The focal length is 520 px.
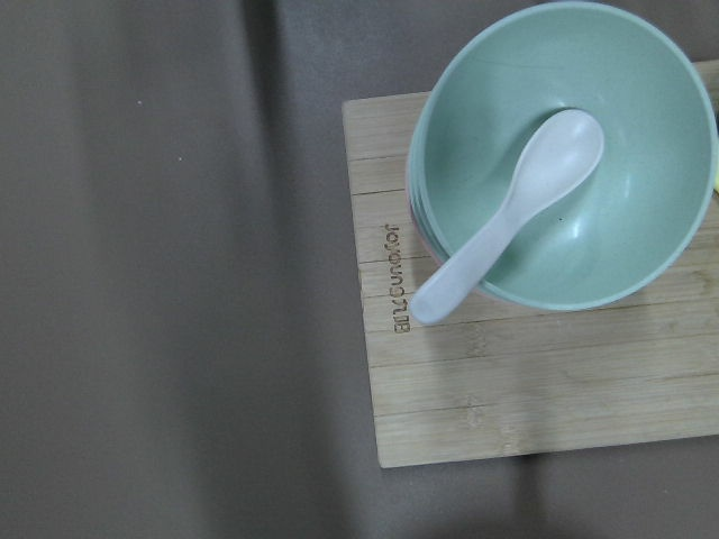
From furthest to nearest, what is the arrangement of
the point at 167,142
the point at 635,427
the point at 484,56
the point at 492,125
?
1. the point at 167,142
2. the point at 635,427
3. the point at 492,125
4. the point at 484,56

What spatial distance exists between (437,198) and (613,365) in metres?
0.177

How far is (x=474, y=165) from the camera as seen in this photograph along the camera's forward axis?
278 mm

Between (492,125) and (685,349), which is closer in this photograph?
(492,125)

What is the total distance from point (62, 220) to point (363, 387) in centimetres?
23.3

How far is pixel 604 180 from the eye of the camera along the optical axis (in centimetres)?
27.7

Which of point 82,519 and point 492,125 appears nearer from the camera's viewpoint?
point 492,125

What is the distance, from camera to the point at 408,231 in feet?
1.107

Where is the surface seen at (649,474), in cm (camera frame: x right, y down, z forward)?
(18.6, 13.3, 33.3)

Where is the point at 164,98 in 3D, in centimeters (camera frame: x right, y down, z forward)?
(-13.4, -11.6, 35.5)

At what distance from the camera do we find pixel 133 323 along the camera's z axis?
13.72 inches

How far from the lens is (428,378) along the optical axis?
333 millimetres

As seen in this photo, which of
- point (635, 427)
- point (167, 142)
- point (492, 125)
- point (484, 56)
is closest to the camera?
point (484, 56)

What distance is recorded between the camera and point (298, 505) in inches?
13.35

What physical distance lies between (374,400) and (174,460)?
0.139m

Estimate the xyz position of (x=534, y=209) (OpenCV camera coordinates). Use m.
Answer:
(0.086, -0.029, 0.257)

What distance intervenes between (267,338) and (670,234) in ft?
0.784

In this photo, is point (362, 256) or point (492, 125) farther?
point (362, 256)

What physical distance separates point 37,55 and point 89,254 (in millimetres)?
145

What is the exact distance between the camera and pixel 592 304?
0.239 meters

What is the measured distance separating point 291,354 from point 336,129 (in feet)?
0.504

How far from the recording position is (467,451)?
0.330 m

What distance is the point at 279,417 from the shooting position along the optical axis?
34.2 centimetres
